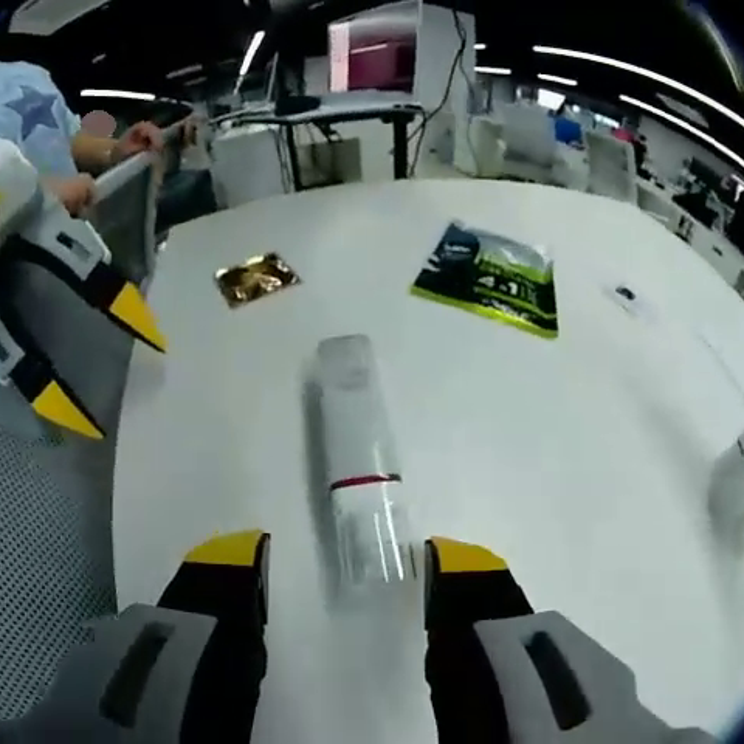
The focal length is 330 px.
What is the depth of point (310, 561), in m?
0.124
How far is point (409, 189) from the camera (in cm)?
40.1
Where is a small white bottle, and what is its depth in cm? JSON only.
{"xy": [377, 554], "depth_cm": 10.2}
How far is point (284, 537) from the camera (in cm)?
13.2
